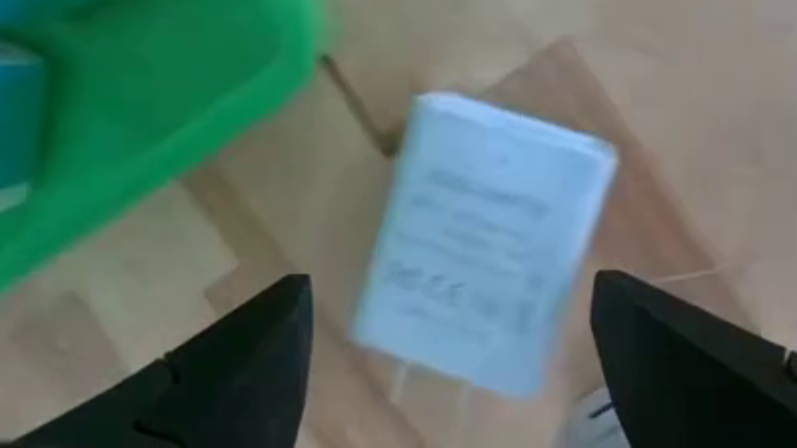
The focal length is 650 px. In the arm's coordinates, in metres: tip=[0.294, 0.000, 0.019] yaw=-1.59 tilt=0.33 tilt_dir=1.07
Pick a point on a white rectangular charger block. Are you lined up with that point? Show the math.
White rectangular charger block: pixel (488, 245)
Spot straight below the gripper: (473, 300)
Gap right in the picture ≈ 0.003 m
Gap up in the picture ≈ 0.010 m
Picture right, in the arm's axes = (cos(yaw), sin(yaw)) = (cos(-1.59), sin(-1.59)) = (-0.019, -1.000)
Picture up, in the arm's axes = (-sin(yaw), cos(yaw)) = (1.000, -0.019)
Move = gap right · picture right + gap up · picture up = 0.003 · (-0.019, -1.000) + 0.010 · (1.000, -0.019) = (0.010, -0.003) m
Target = tip + move = (0.294, 0.000) + (0.010, -0.003) = (0.304, -0.003) m
Distance to move = √(0.010² + (-0.003)²) = 0.010 m
Lined up (within 0.02 m)? 0.010 < 0.02, so yes
